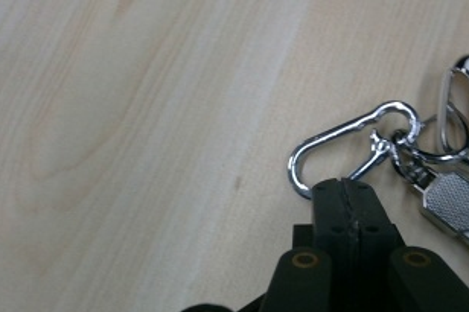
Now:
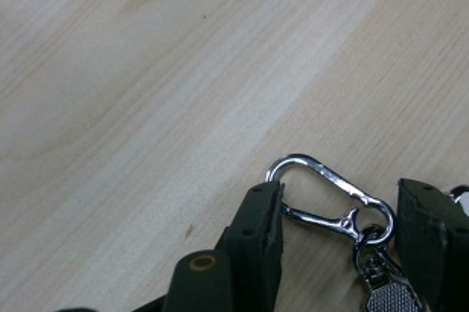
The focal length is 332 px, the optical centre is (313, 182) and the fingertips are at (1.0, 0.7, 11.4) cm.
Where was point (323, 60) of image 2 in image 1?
out of view
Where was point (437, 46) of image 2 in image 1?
out of view
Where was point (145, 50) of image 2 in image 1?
[147, 40]
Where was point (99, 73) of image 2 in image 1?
[113, 72]
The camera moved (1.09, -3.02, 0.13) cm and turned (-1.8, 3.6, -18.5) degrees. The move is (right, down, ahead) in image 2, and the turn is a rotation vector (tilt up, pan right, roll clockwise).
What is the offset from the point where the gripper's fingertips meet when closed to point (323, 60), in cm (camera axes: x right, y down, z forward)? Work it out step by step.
Same point in image 1: out of view, so can't triangulate
Depth by eye: about 12.7 cm
Right of the camera = (x - centre x) * depth / focal length = (323 - 313) * 12.7 / 332 = 0.4 cm
Down from the camera = (y - centre y) * depth / focal length = (60 - 182) * 12.7 / 332 = -4.7 cm
From the fingertips = (right, down, depth) - fingertips = (0.4, -4.7, 12.7) - (1.0, 0.7, 11.4) = (-0.6, -5.4, 1.3) cm
Between the fingers? no
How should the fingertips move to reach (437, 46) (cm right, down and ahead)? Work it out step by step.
Same point in image 1: out of view, so can't triangulate
Depth by eye: about 13.1 cm
Right of the camera = (x - centre x) * depth / focal length = (437 - 313) * 13.1 / 332 = 4.9 cm
Down from the camera = (y - centre y) * depth / focal length = (46 - 182) * 13.1 / 332 = -5.4 cm
From the fingertips = (right, down, depth) - fingertips = (4.9, -5.4, 13.1) - (1.0, 0.7, 11.4) = (3.9, -6.1, 1.7) cm
Between the fingers? no
